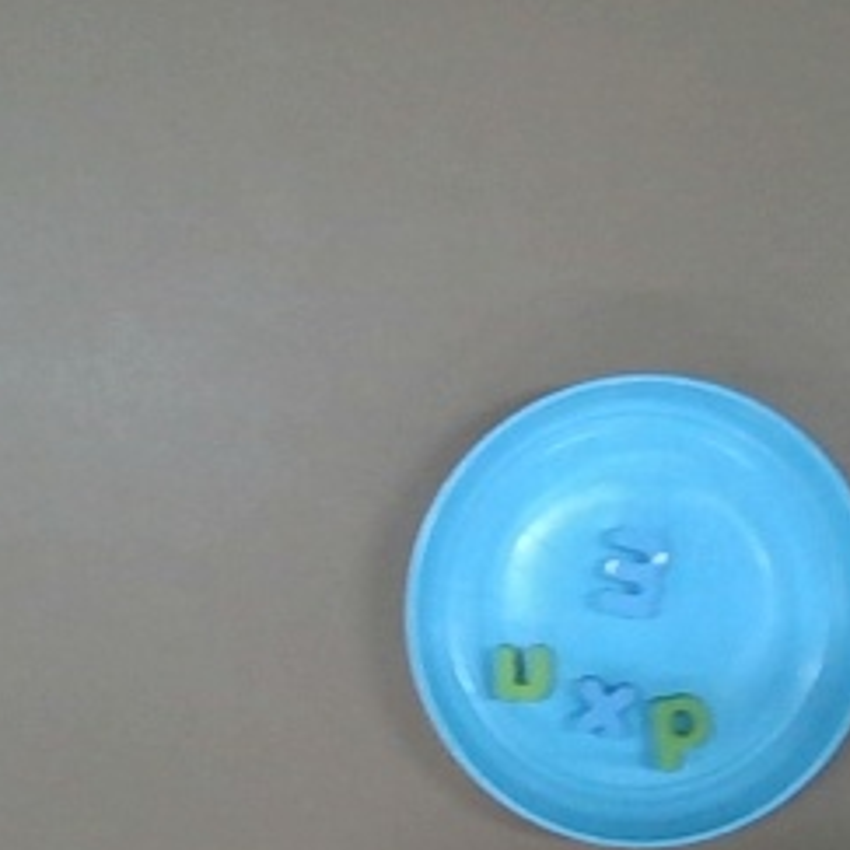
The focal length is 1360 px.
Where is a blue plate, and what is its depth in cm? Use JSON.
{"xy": [645, 575], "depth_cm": 59.0}
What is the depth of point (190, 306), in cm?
58.1
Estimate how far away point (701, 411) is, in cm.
57.5
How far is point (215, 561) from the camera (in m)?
0.590
